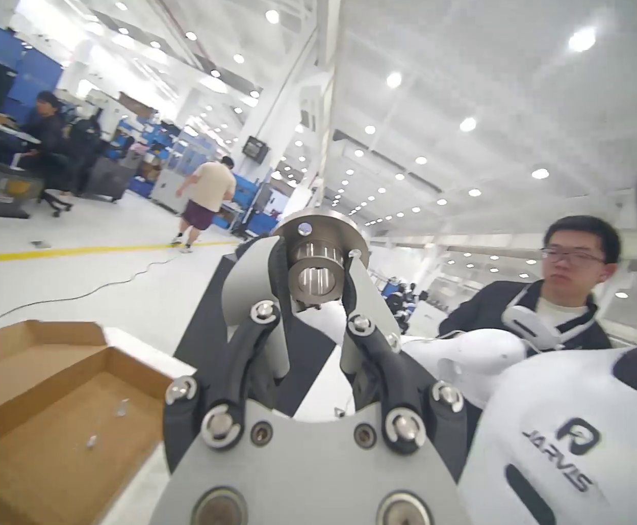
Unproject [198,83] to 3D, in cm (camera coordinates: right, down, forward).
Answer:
(-309.5, -463.5, 601.0)

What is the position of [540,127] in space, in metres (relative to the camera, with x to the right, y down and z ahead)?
(3.687, -2.246, 3.832)

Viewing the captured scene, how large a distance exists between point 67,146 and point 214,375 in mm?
4142

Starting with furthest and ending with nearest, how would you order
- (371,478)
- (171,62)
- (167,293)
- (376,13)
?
(171,62)
(376,13)
(167,293)
(371,478)

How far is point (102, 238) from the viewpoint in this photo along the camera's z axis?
8.664 feet

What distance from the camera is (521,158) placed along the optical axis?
462.7 centimetres

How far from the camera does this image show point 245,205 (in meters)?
5.558

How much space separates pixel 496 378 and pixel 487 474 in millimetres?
187

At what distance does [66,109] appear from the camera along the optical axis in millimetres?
2713

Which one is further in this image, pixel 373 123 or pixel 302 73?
pixel 373 123

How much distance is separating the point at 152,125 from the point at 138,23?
7.614 feet

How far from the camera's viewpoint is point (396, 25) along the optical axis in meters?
3.619

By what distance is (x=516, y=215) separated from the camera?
618.3 centimetres

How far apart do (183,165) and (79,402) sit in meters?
6.360

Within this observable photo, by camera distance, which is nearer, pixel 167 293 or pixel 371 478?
pixel 371 478

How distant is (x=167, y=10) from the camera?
14.820 feet

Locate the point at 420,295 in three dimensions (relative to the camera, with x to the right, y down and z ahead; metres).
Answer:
(2.949, 0.965, 7.067)

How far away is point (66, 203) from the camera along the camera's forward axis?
2.694 m

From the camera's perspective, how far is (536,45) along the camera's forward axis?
2825 millimetres

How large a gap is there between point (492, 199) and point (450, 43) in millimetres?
4006

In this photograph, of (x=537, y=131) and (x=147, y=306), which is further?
(x=537, y=131)

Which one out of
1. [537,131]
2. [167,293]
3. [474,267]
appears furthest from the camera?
[474,267]

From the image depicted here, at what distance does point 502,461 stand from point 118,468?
568 mm
